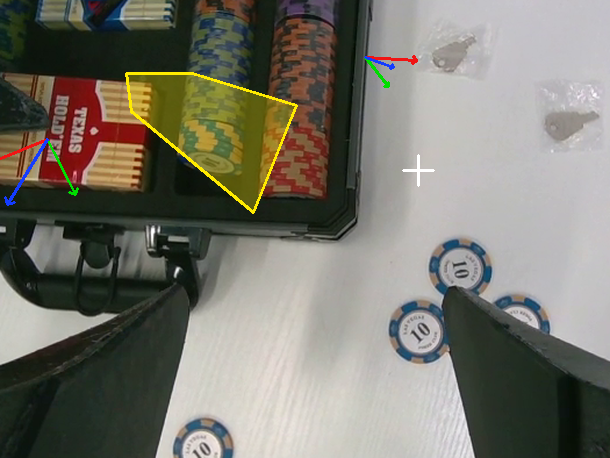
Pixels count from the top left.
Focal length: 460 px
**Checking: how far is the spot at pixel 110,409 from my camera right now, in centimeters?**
Maybe 9.6 centimetres.

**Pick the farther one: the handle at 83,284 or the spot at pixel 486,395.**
The handle at 83,284, by depth.

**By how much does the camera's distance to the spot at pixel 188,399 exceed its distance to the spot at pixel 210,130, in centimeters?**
Around 4.6 centimetres deeper.

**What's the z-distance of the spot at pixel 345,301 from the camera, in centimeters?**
It's about 30.1 centimetres away.

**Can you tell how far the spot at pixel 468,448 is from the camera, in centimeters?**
The camera is 27.4 centimetres from the spot at pixel 468,448.

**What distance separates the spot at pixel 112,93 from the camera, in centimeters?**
About 27.9 centimetres from the camera.

